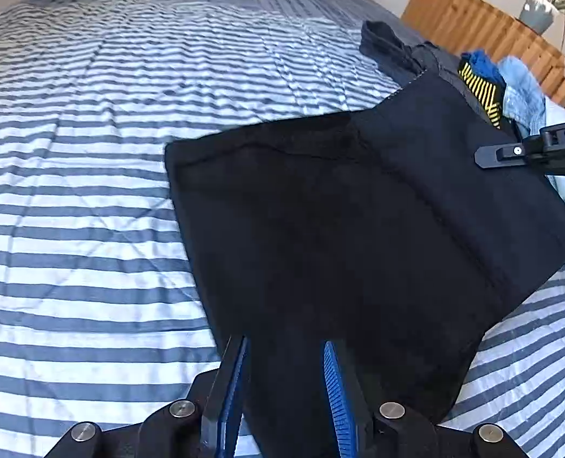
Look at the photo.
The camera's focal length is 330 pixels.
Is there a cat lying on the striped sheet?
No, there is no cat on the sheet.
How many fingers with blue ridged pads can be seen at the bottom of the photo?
Two
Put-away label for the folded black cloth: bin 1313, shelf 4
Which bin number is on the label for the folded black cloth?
Bin 1313
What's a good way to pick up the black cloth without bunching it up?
Grip it gently by two corners or along an edge, then lift slowly so it stays flat.
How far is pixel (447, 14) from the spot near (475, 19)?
I'd say 18.2 cm.
